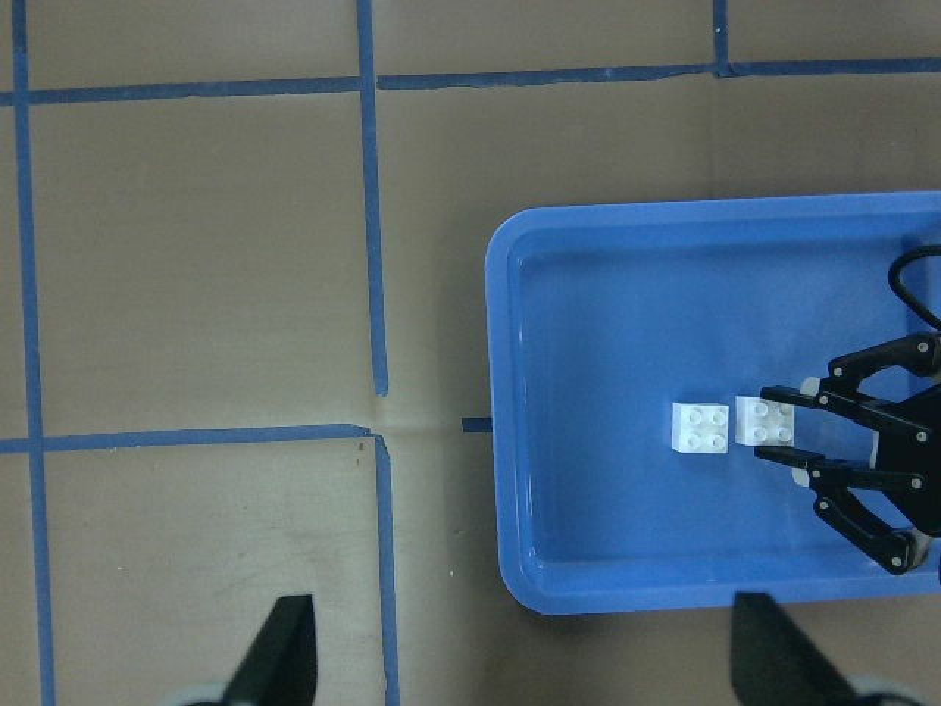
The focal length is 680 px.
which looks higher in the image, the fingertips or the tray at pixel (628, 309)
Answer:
The tray at pixel (628, 309).
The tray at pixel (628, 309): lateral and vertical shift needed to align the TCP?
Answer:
3.7 inches to the right, 2.2 inches up.
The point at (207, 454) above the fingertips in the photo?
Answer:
Yes.
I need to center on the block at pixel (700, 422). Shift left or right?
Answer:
Right.
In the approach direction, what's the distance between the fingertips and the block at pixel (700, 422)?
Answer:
11.5 inches.
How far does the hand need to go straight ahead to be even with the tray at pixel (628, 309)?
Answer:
12.6 inches.
